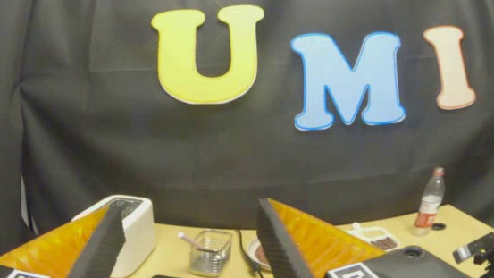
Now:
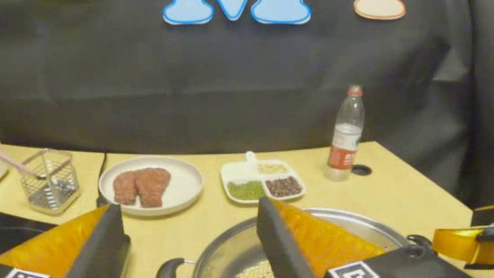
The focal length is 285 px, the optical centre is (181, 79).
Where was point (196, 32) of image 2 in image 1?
[319, 135]
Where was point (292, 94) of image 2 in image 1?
[390, 176]
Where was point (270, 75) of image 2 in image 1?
[375, 164]
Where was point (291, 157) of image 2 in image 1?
[387, 223]
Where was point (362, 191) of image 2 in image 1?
[438, 241]
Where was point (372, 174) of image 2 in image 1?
[446, 228]
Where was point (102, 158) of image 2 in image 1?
[237, 233]
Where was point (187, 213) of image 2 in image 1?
hidden
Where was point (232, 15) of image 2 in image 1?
[348, 121]
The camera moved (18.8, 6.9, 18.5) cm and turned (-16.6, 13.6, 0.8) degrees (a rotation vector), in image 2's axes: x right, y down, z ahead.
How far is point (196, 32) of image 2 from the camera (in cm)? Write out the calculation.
In image 1: (319, 135)
Lens distortion: too large to triangulate
Depth by eye ≈ 66.7 cm
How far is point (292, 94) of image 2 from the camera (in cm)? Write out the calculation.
In image 1: (390, 176)
Lens distortion: too large to triangulate
Depth by eye ≈ 68.0 cm
